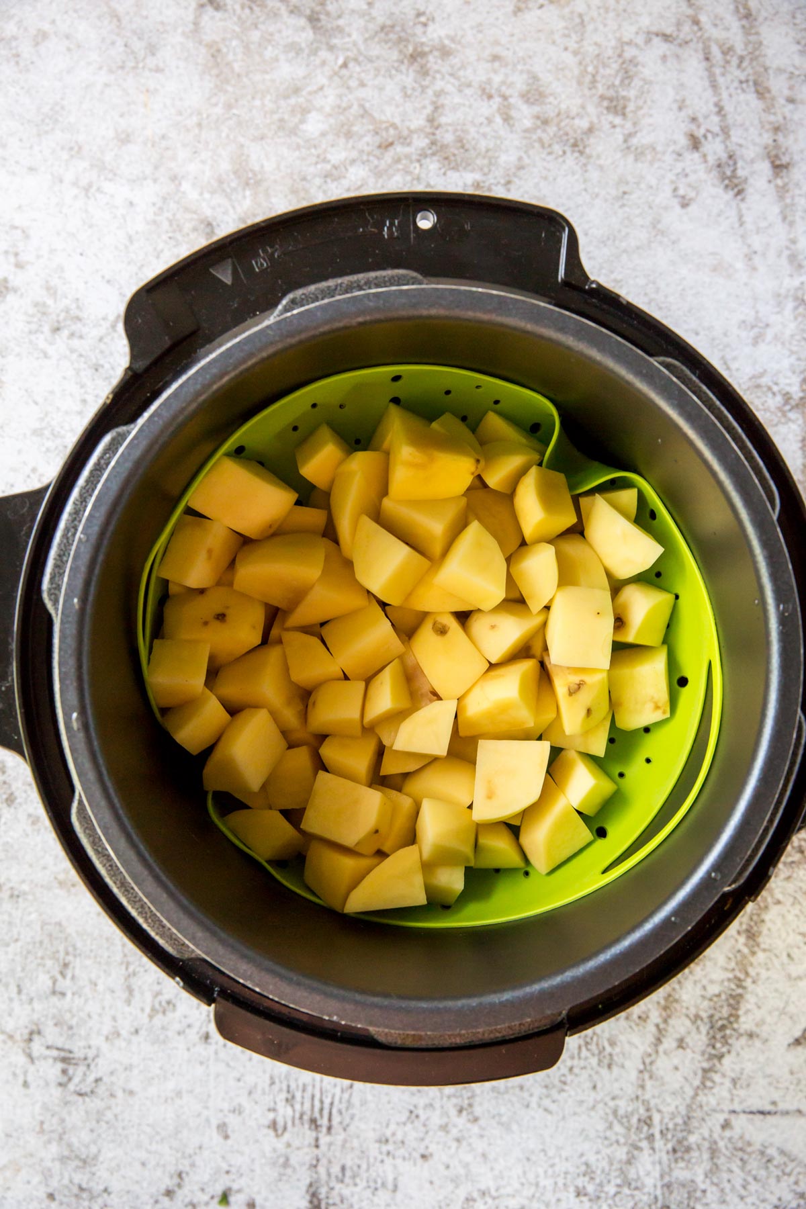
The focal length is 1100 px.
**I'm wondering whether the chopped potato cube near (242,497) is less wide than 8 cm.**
Yes

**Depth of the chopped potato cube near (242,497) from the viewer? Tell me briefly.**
From the viewpoint of this photo, the chopped potato cube near (242,497) is 38.8 cm away.

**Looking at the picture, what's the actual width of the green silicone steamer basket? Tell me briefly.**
The estimated width of the green silicone steamer basket is 20.8 cm.

